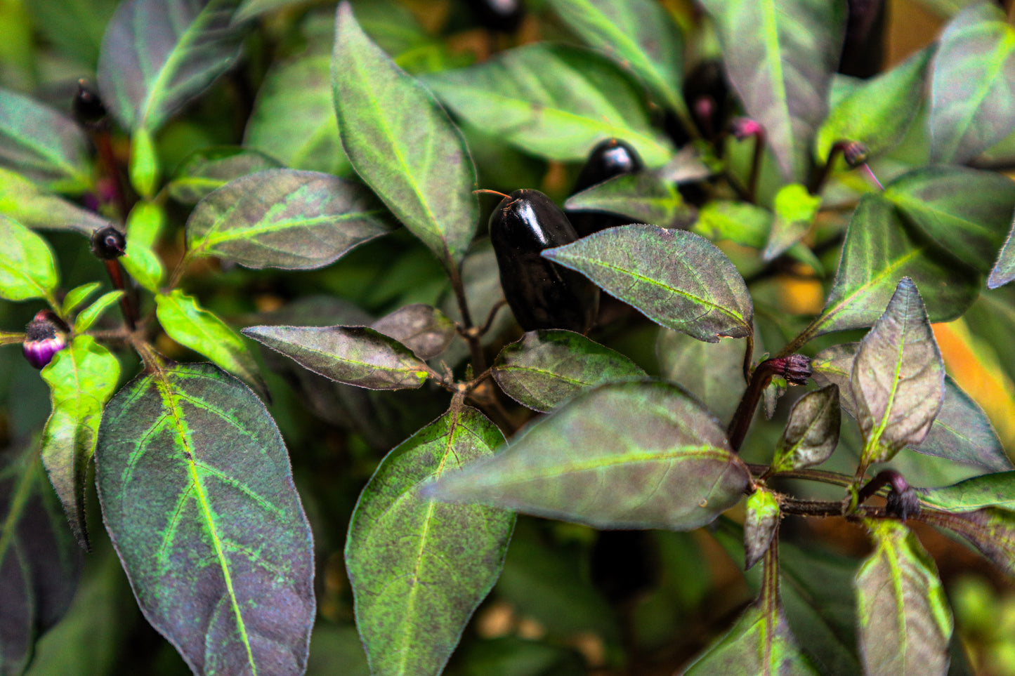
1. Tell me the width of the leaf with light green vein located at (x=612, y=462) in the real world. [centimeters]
Approx. 1.8 centimeters
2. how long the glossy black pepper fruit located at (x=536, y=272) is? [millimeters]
Approx. 25 millimeters
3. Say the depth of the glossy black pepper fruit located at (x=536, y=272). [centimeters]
Approx. 14.8 centimeters
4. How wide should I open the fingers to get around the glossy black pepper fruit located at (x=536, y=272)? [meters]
Approx. 0.014 meters
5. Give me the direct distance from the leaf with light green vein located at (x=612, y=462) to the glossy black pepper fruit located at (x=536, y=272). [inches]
Approx. 1.7 inches
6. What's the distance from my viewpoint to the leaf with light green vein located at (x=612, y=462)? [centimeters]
Approx. 11.7 centimeters
